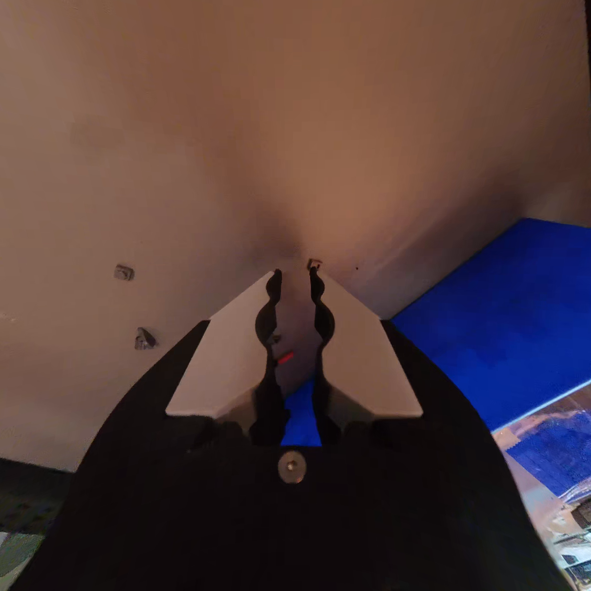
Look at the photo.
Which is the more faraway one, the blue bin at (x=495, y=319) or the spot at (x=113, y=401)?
the spot at (x=113, y=401)
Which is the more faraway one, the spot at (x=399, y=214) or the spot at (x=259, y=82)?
the spot at (x=399, y=214)
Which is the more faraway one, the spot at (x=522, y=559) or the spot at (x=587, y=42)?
the spot at (x=587, y=42)
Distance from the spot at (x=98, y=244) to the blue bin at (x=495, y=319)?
about 234 mm
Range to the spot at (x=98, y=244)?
about 141 mm
